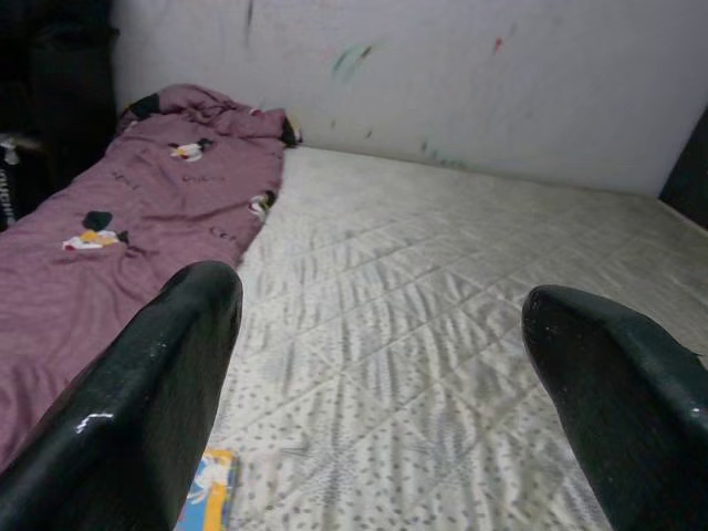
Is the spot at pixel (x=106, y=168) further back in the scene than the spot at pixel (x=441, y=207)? No.
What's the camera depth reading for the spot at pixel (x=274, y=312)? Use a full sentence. The spot at pixel (x=274, y=312) lies at roughly 28.1 in from the camera.
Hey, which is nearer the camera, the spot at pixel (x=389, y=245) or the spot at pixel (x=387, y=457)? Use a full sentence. Measured from the camera, the closer of the spot at pixel (x=389, y=245) and the spot at pixel (x=387, y=457) is the spot at pixel (x=387, y=457).
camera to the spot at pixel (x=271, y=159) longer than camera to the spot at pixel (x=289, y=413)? Yes.
